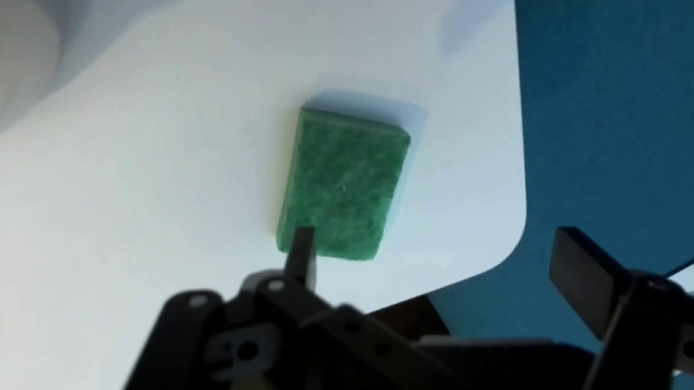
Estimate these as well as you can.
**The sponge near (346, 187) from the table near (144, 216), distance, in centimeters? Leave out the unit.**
11.7

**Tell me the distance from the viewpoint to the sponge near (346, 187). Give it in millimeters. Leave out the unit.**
247

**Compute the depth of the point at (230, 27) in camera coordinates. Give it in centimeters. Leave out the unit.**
21.8

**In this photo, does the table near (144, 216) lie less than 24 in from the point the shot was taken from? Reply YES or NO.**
YES

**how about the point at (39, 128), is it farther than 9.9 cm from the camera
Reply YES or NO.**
YES

